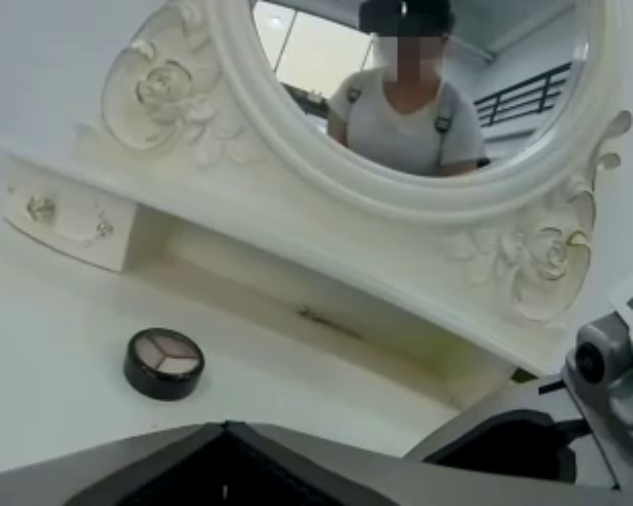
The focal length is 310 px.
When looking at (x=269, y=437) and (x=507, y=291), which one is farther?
(x=507, y=291)

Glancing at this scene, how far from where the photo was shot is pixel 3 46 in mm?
281

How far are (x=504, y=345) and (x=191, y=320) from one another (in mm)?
277

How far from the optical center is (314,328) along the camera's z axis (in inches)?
13.62

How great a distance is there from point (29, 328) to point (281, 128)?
11.66 inches

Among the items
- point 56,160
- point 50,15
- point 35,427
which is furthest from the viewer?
point 50,15

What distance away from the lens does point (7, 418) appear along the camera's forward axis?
0.274ft

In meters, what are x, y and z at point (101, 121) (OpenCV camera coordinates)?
(-0.256, -0.171, 0.307)

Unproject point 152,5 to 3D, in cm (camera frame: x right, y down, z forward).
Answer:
(-17.7, -31.1, 28.6)

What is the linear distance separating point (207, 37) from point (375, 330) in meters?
0.395

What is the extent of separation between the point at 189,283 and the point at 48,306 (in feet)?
0.495

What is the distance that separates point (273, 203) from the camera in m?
0.350

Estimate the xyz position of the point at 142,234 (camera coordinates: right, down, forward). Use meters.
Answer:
(-0.165, -0.020, 0.265)

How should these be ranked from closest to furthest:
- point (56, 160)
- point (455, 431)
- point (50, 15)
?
point (455, 431) < point (56, 160) < point (50, 15)

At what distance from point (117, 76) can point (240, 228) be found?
0.268 meters

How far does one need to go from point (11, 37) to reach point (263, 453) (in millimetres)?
637

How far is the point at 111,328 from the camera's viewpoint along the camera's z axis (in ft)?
0.599

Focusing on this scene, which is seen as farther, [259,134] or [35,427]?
[259,134]

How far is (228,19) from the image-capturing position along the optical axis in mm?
290

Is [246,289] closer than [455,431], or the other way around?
[455,431]

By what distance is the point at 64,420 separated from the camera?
0.103 meters

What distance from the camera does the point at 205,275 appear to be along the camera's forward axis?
0.339 metres

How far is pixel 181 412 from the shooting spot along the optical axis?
0.151 metres
